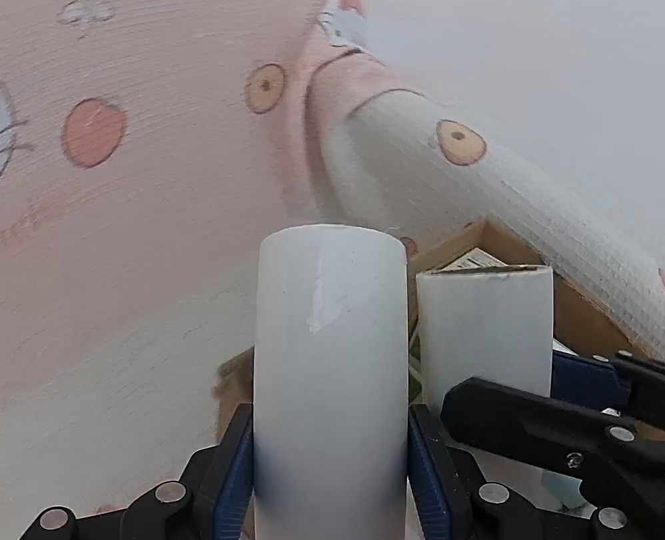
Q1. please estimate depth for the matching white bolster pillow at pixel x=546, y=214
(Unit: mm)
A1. roughly 353 millimetres

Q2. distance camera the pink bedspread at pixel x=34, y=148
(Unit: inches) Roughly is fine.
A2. roughly 11 inches

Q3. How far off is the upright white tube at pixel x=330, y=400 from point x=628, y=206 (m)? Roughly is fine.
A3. roughly 0.47 metres

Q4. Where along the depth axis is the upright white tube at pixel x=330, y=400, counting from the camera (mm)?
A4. roughly 97 millimetres

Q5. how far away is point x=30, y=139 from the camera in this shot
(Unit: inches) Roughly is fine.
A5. roughly 11 inches

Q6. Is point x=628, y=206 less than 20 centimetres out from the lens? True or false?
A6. false

